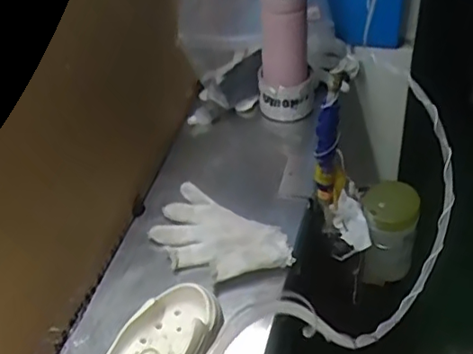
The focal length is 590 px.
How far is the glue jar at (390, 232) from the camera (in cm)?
85.4
